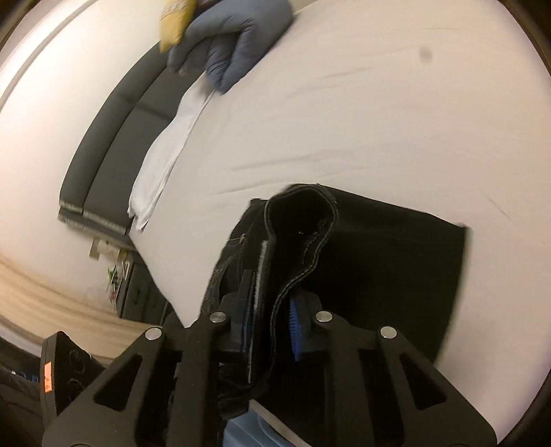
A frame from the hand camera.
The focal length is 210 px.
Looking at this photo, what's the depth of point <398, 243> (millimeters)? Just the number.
153

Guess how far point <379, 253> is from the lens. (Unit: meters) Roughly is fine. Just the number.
0.16

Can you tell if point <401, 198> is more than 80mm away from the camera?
Yes.

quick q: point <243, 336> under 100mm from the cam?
Yes.

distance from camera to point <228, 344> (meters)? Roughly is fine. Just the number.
0.07

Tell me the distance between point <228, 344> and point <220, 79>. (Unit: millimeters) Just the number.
1115

